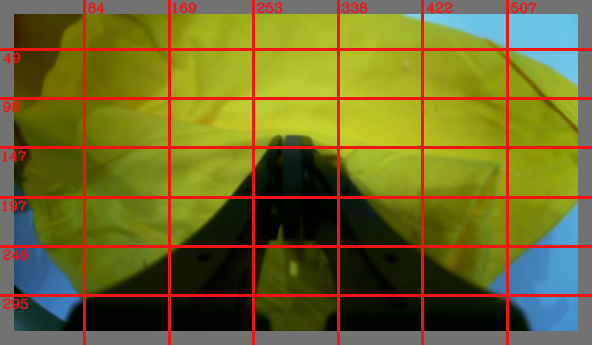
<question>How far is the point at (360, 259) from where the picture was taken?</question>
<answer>Its depth is about 63 millimetres.</answer>
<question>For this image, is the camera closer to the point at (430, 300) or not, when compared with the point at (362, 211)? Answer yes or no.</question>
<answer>Yes.</answer>
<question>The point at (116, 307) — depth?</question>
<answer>That's 39 millimetres.</answer>
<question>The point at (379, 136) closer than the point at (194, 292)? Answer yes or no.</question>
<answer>No.</answer>
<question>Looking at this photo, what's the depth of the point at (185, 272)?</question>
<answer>About 53 millimetres.</answer>
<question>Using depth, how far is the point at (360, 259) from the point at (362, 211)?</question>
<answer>Best guess: 15 millimetres.</answer>
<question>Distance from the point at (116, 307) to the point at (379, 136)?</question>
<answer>Just about 140 millimetres.</answer>
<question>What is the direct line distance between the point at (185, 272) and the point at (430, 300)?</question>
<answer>51 millimetres or so.</answer>
